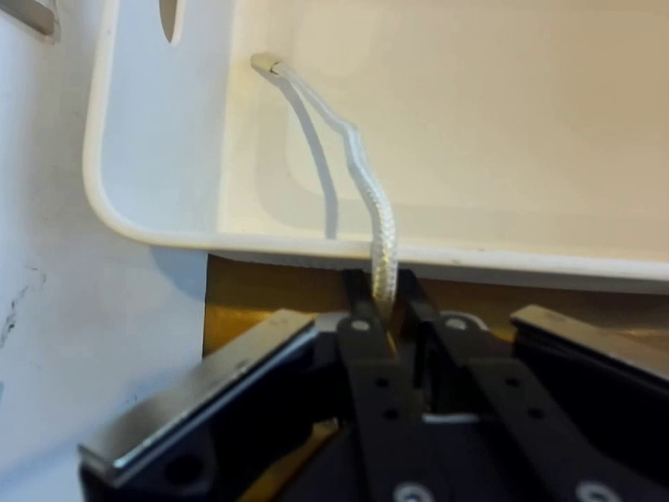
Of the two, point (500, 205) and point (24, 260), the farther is point (500, 205).
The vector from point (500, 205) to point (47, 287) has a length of 25.6 cm.
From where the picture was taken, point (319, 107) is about 32.6 cm away.
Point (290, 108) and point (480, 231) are 14.3 cm apart.
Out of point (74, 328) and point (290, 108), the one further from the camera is point (290, 108).
